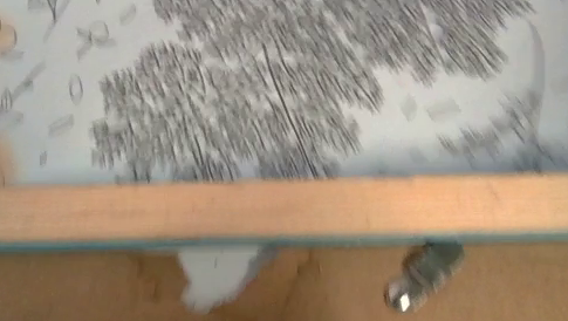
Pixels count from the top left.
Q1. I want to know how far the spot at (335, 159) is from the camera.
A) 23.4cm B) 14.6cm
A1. B

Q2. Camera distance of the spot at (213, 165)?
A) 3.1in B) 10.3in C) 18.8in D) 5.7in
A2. D

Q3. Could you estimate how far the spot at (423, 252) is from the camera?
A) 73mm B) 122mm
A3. B

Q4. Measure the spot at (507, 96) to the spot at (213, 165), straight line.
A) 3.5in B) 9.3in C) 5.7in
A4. A

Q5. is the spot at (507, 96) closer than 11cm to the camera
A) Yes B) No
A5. B

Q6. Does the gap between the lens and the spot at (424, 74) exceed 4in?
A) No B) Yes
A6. B

